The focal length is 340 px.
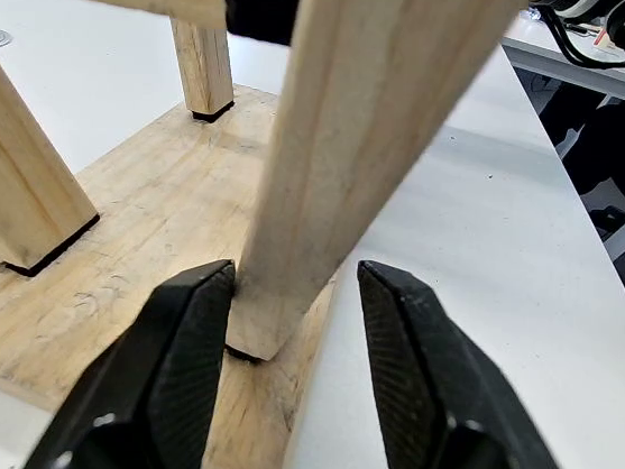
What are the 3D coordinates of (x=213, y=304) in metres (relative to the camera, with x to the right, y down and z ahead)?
(-0.023, 0.016, 0.076)

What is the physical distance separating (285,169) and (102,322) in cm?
10.8

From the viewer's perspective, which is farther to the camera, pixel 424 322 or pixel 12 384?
pixel 12 384

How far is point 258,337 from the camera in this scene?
107 millimetres

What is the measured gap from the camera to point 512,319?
186 millimetres

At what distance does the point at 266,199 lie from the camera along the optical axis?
0.219 ft

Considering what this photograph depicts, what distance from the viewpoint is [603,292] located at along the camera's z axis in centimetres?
21.9

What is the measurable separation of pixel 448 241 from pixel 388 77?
191 mm

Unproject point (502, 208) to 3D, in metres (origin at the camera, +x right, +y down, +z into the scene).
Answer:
(0.147, -0.020, 0.269)

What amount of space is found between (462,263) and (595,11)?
0.809 ft

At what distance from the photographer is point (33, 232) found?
0.450ft

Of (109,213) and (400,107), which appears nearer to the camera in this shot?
(400,107)

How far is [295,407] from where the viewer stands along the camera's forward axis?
119mm

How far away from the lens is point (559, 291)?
0.21m

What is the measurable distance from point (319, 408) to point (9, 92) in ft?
0.53

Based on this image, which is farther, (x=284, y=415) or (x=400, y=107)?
(x=284, y=415)

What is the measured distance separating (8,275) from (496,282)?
0.24 meters

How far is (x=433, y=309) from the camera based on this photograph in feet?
0.22

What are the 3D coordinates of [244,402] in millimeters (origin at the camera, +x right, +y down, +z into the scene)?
(-24, 59, 116)

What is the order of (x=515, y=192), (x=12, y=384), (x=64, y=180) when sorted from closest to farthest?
(x=12, y=384) < (x=64, y=180) < (x=515, y=192)

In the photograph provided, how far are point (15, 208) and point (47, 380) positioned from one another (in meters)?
0.07

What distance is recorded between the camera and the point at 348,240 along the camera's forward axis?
0.07 meters

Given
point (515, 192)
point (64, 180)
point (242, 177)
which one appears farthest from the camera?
point (515, 192)
